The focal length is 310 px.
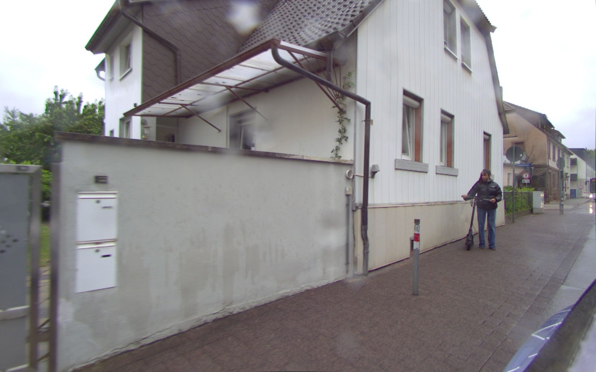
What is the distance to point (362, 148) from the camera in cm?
473

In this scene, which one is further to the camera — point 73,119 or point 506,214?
point 73,119

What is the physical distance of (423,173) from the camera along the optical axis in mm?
6220

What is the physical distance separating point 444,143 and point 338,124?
4214 mm

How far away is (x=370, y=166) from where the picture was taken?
488 cm

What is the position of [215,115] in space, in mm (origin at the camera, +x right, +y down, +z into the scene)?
(-1909, -1556, 7470)

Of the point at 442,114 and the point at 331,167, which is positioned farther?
the point at 442,114

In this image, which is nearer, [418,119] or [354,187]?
[354,187]

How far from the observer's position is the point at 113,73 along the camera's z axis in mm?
2614

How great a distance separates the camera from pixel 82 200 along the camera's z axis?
253 cm

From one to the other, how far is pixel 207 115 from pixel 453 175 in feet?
20.4

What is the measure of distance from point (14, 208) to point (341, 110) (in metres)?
3.96

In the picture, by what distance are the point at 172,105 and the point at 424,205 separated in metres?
5.89

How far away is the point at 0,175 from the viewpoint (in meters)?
2.27

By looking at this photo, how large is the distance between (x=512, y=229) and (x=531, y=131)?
95.3 ft

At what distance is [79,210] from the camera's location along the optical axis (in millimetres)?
2508

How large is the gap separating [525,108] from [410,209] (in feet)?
121

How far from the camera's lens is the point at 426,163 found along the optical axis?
20.6ft

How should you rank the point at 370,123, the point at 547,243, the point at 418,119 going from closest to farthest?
1. the point at 370,123
2. the point at 418,119
3. the point at 547,243

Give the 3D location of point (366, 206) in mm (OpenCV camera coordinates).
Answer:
(1079, 347, 4618)

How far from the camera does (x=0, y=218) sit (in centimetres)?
227

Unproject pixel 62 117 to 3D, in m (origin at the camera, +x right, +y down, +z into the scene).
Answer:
(-14.92, -4.06, 19.88)

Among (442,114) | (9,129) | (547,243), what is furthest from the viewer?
(9,129)
